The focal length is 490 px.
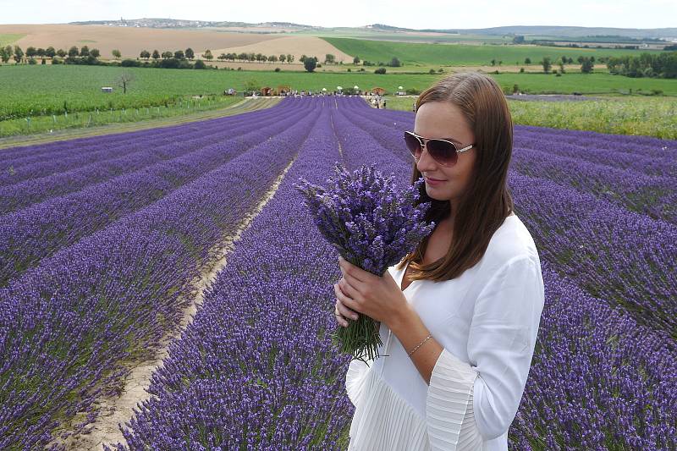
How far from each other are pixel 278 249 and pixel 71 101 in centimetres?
2635

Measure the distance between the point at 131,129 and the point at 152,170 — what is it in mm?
12885

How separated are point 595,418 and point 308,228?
270cm

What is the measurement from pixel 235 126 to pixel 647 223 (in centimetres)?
1446

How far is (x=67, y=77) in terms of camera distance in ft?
154

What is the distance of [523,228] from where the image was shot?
98 centimetres

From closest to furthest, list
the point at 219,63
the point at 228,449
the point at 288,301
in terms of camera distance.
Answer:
1. the point at 228,449
2. the point at 288,301
3. the point at 219,63

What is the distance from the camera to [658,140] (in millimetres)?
10367

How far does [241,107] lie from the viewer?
33.8 m

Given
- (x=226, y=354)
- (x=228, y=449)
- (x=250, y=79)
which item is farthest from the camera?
(x=250, y=79)

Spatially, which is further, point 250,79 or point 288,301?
point 250,79

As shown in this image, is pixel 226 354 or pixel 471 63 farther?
pixel 471 63

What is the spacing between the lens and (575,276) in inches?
155

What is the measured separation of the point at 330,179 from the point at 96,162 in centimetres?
927

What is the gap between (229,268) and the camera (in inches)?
131

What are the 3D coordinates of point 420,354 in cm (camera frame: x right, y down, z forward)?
(16, 26, 97)

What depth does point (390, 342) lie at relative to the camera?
1.12m

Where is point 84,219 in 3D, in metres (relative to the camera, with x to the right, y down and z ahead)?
(-2.63, -0.06, 5.01)

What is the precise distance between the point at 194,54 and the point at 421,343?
264 feet

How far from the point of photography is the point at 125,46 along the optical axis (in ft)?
235

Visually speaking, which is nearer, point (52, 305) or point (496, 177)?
point (496, 177)

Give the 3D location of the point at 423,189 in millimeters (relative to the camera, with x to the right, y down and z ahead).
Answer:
(215, -92, 1227)

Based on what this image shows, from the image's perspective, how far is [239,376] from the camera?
191 cm
